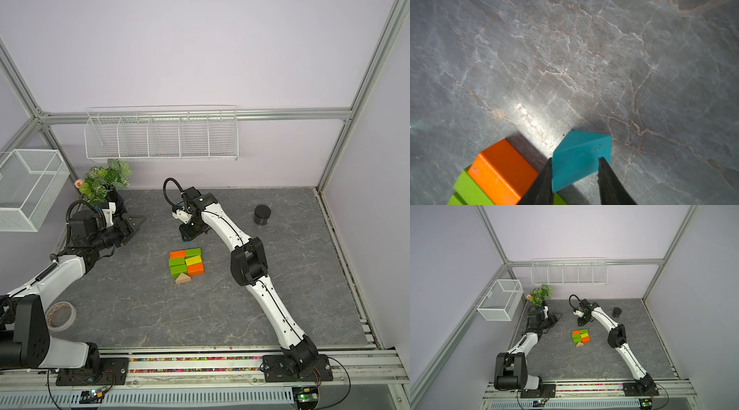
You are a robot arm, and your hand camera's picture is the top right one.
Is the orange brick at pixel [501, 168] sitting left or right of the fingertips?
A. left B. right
A
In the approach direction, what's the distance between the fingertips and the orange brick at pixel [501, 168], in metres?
0.008m
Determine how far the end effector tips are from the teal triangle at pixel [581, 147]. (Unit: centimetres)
1.8cm
